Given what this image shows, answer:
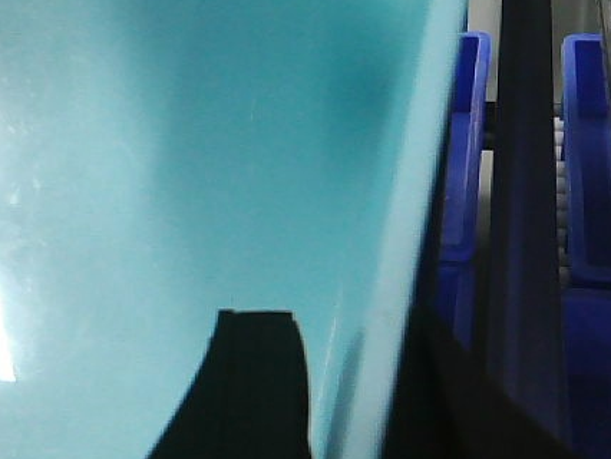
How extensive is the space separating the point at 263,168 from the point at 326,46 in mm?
43

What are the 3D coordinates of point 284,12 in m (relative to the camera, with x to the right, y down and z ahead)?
(-0.006, -0.068, 0.216)

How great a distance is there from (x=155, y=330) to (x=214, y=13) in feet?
0.317

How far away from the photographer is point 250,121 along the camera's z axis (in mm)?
210

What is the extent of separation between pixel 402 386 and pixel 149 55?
15.1 centimetres

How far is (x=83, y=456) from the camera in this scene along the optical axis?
18.6 cm

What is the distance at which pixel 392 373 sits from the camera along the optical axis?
0.095 metres

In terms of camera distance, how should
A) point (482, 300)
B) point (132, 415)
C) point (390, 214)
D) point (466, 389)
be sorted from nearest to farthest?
point (466, 389)
point (390, 214)
point (132, 415)
point (482, 300)

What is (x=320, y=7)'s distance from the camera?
8.47 inches

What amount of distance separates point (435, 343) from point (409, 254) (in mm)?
15

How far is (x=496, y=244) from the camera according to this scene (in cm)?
39.4

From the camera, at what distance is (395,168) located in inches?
4.68

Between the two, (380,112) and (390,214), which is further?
(380,112)

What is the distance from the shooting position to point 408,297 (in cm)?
10.4

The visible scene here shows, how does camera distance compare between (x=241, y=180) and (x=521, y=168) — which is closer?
(x=241, y=180)

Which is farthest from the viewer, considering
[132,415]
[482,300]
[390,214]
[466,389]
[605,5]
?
[605,5]

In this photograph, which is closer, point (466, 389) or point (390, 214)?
point (466, 389)

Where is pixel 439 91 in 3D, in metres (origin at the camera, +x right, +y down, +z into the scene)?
(0.023, -0.024, 0.119)

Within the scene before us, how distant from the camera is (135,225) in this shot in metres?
0.201

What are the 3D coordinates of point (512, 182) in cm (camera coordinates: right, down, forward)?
(12.1, -2.7, 41.0)

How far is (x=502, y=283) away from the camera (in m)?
0.383

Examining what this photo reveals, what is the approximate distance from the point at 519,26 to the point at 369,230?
35.1 centimetres

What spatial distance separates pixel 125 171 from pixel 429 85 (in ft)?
0.370
